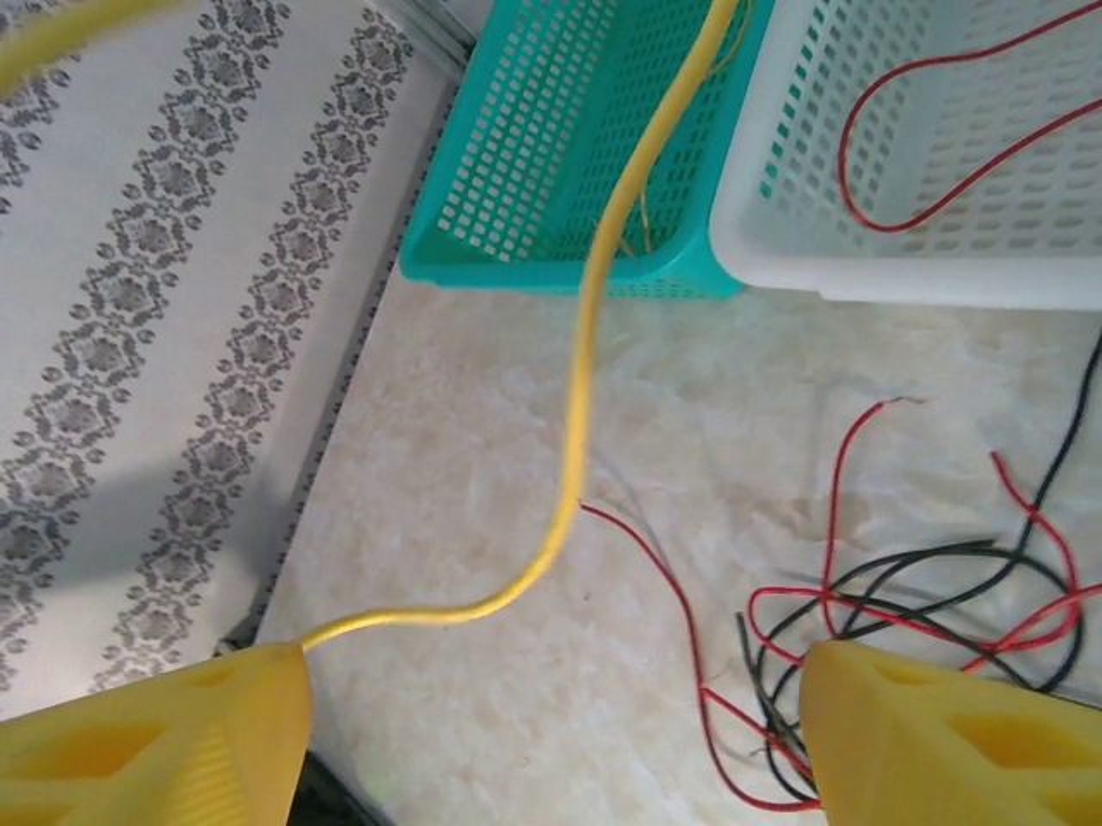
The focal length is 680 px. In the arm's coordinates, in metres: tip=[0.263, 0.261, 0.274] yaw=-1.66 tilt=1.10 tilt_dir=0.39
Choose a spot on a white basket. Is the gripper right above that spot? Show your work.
White basket: pixel (1016, 241)
Where the gripper would land: (986, 724)
Offset right in the picture: about 0.067 m
Offset up in the picture: about 0.202 m
Picture right, in the arm's axes = (cos(yaw), sin(yaw)) = (cos(-1.66), sin(-1.66)) = (-0.089, -0.996)
Picture up, in the arm's axes = (-sin(yaw), cos(yaw)) = (0.996, -0.089)
Move = offset right * picture right + offset up * picture up = 0.067 * (-0.089, -0.996) + 0.202 * (0.996, -0.089) = (0.195, -0.085) m
New position = tip + move = (0.263, 0.261) + (0.195, -0.085) = (0.458, 0.176) m
Distance to move = sqrt(0.195^2 + (-0.085)^2) = 0.213 m
Lined up (within 0.02 m)? 0.213 >= 0.02, so no
